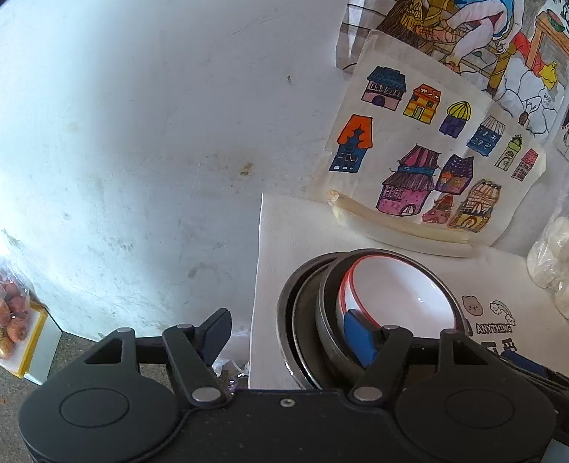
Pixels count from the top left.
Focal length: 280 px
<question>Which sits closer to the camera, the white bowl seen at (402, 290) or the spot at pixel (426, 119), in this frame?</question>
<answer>the white bowl seen at (402, 290)</answer>
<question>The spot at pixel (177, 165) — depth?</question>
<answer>32.5 centimeters</answer>
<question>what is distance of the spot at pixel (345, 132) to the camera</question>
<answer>30.0 centimeters</answer>
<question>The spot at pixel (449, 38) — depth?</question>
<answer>21.3 centimeters</answer>
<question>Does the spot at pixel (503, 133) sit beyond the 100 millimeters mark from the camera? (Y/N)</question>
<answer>Y</answer>
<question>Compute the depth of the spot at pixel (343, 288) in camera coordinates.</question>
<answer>17.0 centimeters</answer>
